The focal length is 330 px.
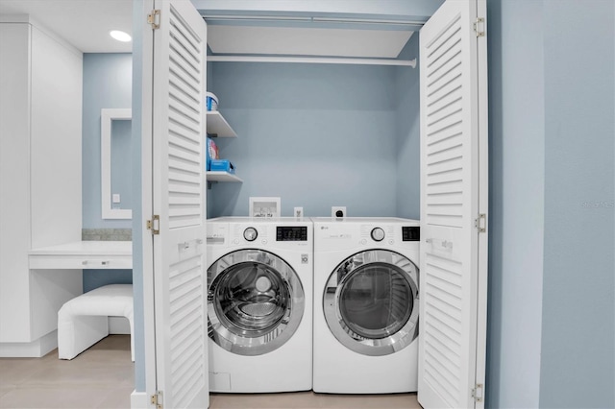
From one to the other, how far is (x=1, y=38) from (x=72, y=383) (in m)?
2.34

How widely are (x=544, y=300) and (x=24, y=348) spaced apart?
3.16 m

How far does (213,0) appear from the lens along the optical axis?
1767 mm

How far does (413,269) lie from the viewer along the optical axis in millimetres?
1860

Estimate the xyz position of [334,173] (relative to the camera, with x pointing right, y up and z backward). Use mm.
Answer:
(228, 260, -2730)

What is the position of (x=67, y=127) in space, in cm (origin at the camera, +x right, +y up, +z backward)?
(-192, 62, -263)

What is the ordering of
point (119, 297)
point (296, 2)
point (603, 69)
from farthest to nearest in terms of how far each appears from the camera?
1. point (119, 297)
2. point (296, 2)
3. point (603, 69)

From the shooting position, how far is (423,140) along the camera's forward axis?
179 cm

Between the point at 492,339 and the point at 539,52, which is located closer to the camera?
the point at 539,52

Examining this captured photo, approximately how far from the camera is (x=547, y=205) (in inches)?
45.0

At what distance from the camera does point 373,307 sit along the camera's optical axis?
1.93m

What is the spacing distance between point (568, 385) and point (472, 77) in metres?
1.21

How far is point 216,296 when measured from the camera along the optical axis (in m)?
1.84

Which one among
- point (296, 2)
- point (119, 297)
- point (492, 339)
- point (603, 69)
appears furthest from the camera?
point (119, 297)

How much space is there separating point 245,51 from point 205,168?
134cm

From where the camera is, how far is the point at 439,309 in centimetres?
162

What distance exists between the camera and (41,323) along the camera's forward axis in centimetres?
234

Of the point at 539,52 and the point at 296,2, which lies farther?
the point at 296,2

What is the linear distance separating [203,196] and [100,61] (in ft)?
6.50

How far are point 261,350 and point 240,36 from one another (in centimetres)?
210

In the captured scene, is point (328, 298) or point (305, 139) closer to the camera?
point (328, 298)

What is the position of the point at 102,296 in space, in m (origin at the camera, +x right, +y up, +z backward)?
(-1.48, -0.66, -2.37)

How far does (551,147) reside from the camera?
114cm
